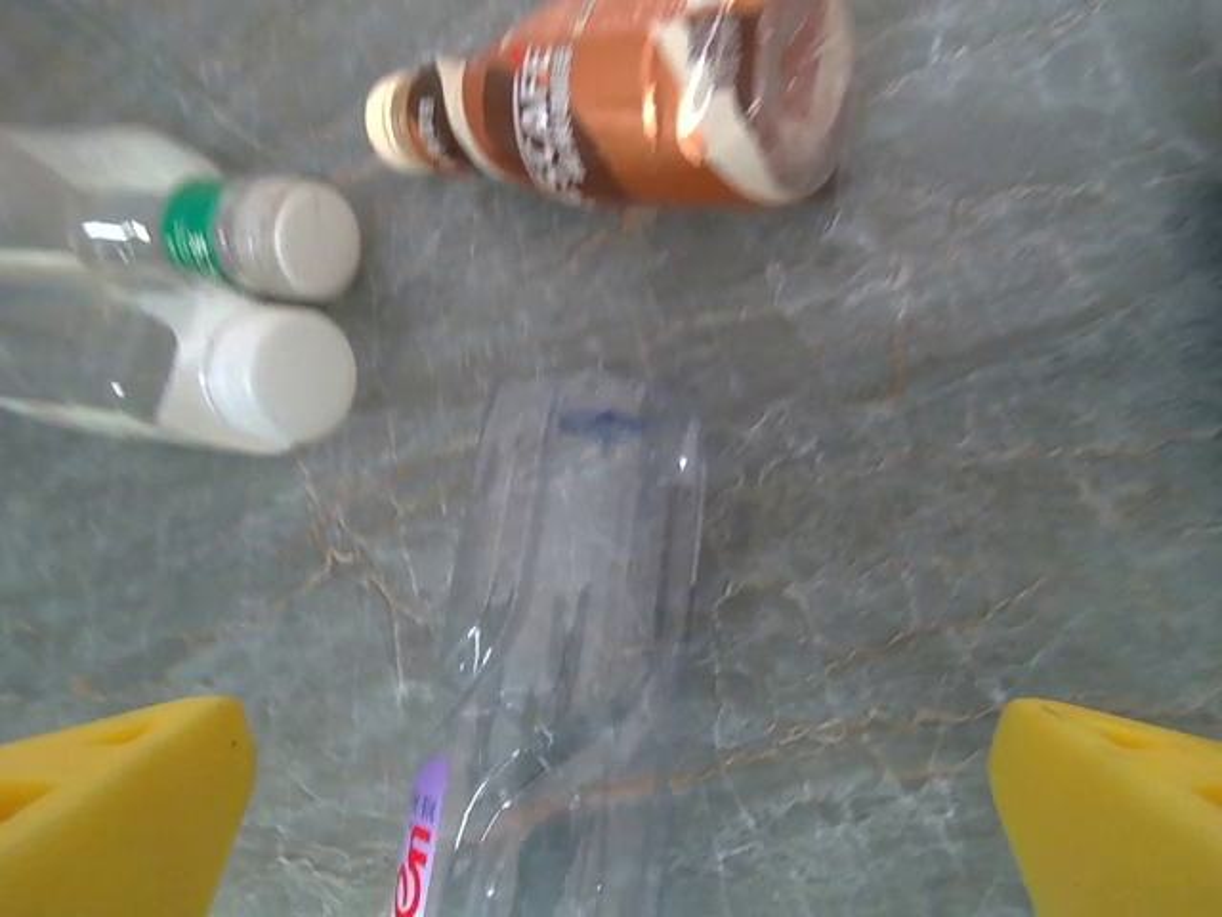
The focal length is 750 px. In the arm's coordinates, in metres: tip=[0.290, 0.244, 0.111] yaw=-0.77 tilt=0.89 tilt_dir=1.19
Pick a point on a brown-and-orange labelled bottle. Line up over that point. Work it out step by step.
Brown-and-orange labelled bottle: pixel (684, 104)
Going straight down, the gripper lands at: (793, 729)
Gap right in the image ≈ -0.001 m
Gap up in the image ≈ 0.137 m
Image right, in the arm's axes = (cos(yaw), sin(yaw)) = (cos(-0.77), sin(-0.77)) = (0.718, -0.696)
Image up, in the arm's axes = (-sin(yaw), cos(yaw)) = (0.696, 0.718)
Move = gap right × image right + gap up × image up = -0.001 × (0.718, -0.696) + 0.137 × (0.696, 0.718) = (0.095, 0.099) m
New position = tip + move = (0.290, 0.244) + (0.095, 0.099) = (0.385, 0.343) m
Distance to move = √(0.095² + 0.099²) = 0.137 m
Lined up before the move (within 0.02 m)? 0.137 ≥ 0.02, so no
